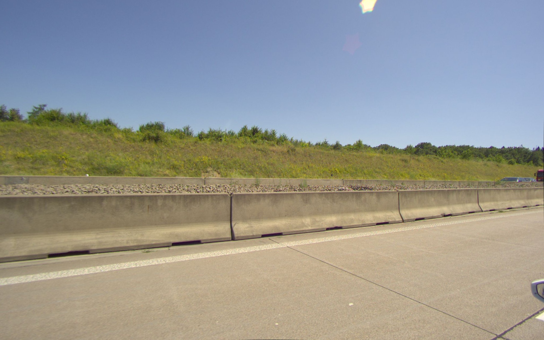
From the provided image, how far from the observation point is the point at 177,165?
97.4 ft

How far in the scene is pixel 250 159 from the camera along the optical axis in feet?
117

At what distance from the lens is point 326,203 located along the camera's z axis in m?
7.87

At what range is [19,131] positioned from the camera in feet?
85.1

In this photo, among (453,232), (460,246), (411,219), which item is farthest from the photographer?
(411,219)

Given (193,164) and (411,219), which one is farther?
(193,164)

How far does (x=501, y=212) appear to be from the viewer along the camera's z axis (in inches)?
460

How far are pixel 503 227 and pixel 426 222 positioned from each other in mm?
2056

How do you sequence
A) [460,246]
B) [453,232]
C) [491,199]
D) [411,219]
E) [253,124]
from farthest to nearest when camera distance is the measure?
[253,124]
[491,199]
[411,219]
[453,232]
[460,246]

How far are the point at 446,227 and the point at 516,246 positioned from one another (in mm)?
2004

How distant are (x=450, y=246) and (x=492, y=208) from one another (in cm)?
927

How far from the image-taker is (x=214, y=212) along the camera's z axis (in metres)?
6.24

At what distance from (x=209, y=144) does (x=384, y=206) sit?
1143 inches

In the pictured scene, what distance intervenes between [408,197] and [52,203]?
9893 mm

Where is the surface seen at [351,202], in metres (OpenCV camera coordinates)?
(2.31, 0.87, 8.37)

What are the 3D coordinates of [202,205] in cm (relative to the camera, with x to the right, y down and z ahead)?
(-159, 72, 620)

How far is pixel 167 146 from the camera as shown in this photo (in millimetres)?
31723

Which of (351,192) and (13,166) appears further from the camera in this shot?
(13,166)

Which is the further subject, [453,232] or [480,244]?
[453,232]

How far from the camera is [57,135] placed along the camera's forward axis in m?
27.2

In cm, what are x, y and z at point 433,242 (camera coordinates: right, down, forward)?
(353, 150, 618)

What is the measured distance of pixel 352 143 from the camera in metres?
52.7

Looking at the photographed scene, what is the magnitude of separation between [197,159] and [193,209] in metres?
26.6
